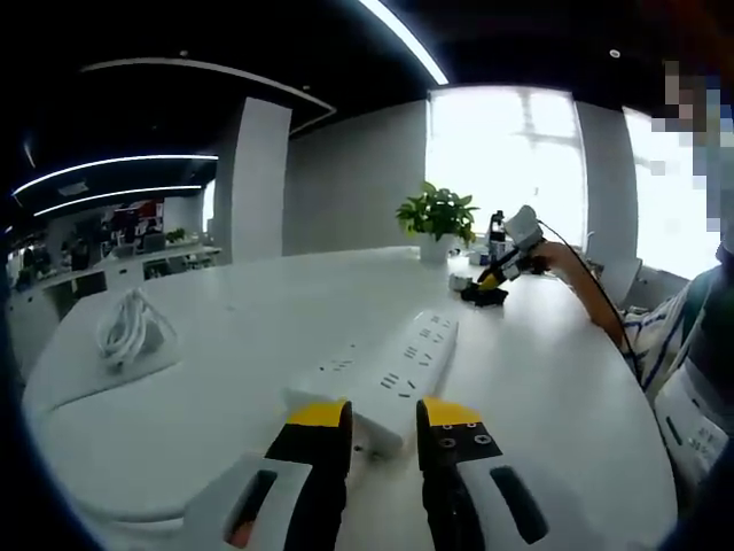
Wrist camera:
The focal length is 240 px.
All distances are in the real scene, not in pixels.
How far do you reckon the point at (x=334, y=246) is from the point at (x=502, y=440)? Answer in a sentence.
The actual distance between the point at (x=334, y=246) and the point at (x=502, y=440) is close to 300 cm.

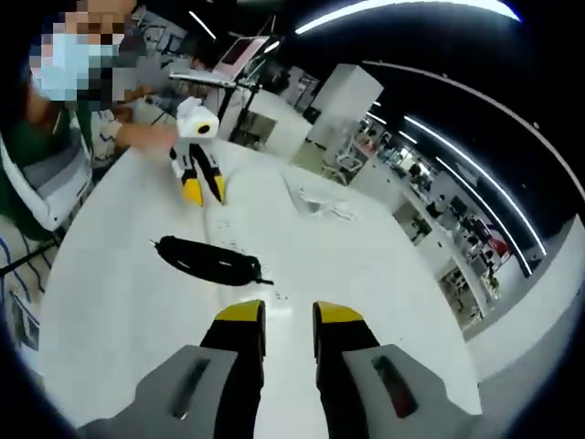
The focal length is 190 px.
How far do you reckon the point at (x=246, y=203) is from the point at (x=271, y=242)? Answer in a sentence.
The actual distance between the point at (x=246, y=203) and the point at (x=271, y=242) is close to 11 cm.

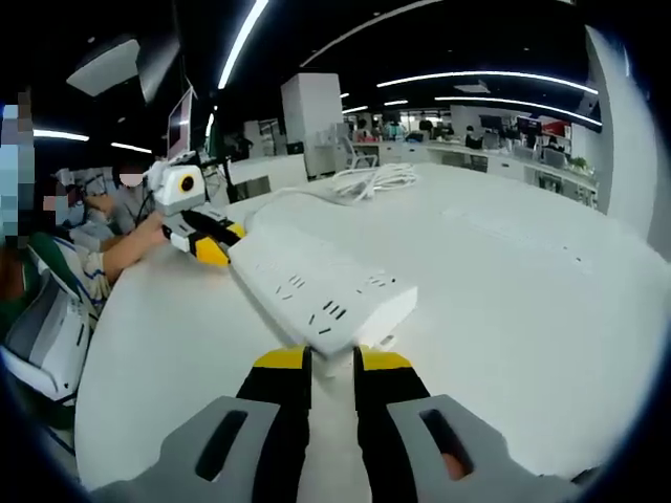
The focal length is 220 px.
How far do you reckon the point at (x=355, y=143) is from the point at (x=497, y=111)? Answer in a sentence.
The actual distance between the point at (x=355, y=143) and the point at (x=497, y=111) is close to 328 cm.

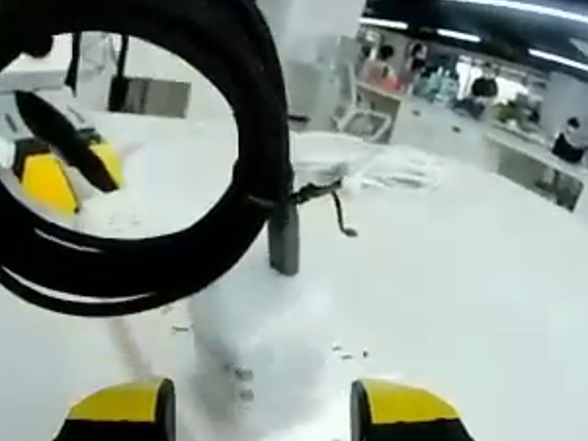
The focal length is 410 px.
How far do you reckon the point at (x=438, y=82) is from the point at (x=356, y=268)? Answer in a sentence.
The actual distance between the point at (x=438, y=82) and the point at (x=356, y=268) is close to 434 cm.

